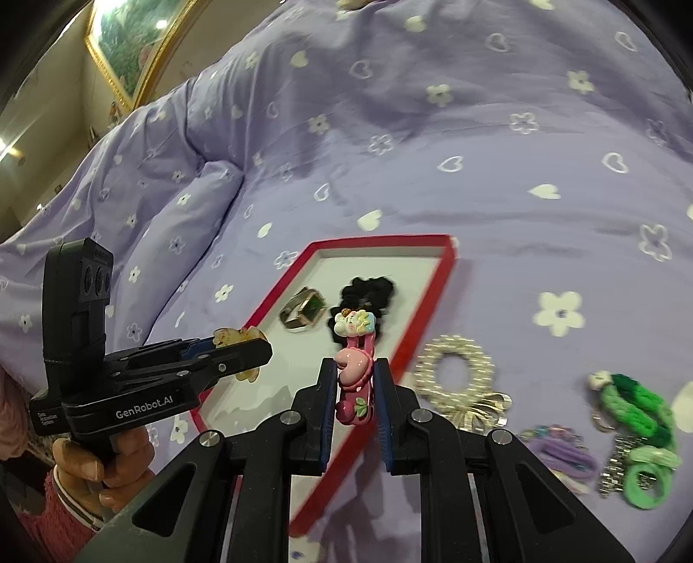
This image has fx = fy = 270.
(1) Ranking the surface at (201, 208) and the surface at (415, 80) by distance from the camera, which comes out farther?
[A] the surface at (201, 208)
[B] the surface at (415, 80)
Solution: A
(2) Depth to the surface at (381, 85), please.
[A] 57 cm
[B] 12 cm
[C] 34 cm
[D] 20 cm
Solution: C
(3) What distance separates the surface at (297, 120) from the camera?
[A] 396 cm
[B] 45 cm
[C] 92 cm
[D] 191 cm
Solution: B
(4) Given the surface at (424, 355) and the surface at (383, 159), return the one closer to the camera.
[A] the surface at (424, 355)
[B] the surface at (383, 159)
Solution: A
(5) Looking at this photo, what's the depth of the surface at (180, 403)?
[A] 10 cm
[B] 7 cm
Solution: A
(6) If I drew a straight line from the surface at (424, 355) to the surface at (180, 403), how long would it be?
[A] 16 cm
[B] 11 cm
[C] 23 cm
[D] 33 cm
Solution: A
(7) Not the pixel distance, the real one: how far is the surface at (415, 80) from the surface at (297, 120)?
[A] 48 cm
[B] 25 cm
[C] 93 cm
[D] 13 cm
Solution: B
